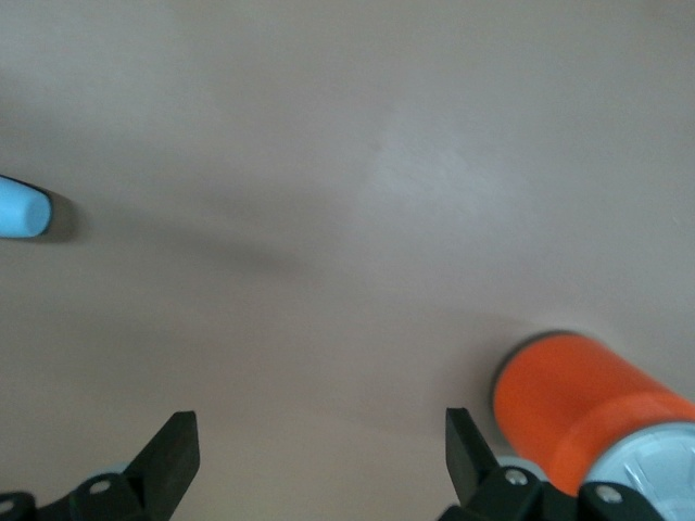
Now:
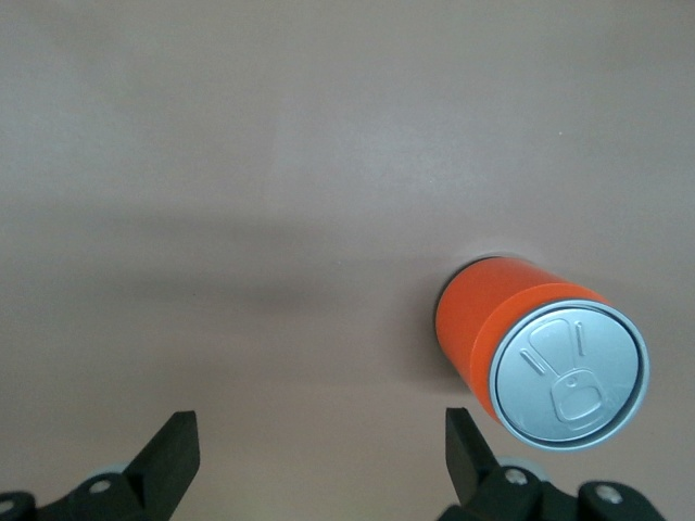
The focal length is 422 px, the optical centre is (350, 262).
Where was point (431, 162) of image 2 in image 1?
[534, 219]
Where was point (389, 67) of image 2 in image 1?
[517, 109]
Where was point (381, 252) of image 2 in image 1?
[456, 302]
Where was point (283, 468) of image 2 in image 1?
[294, 502]
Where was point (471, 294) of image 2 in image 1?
[555, 376]
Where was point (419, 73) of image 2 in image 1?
[547, 122]
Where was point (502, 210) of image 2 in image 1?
[592, 285]
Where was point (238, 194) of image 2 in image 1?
[320, 207]
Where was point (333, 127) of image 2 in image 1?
[441, 159]
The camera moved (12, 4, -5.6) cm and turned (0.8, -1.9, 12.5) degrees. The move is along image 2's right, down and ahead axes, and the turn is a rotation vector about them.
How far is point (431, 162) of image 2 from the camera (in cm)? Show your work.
Match in image 1: (534, 219)
Lens distortion: small
Corrected for the turn = (534, 219) rotated by (-0.8, 1.9, -12.5) degrees = (537, 184)
Parallax in x = 537 - 431 = 106 px
Pixels from centre = 537 - 350 = 187 px
Depth = (focal length × move right - pixels from centre × move ahead) / parallax = (422 × 12 - 187 × (-5.6)) / 106 = (5064 - (-1047.2)) / 106 = 6111.2 / 106 = 57.7 cm
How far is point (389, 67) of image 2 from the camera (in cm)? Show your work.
Match in image 1: (517, 109)
Lens distortion: small
Corrected for the turn = (517, 109) rotated by (-0.8, 1.9, -12.5) degrees = (495, 80)
Parallax in x = 495 - 389 = 106 px
Pixels from centre = 495 - 350 = 145 px
Depth = (focal length × move right - pixels from centre × move ahead) / parallax = (422 × 12 - 145 × (-5.6)) / 106 = (5064 - (-812)) / 106 = 5876 / 106 = 55.4 cm
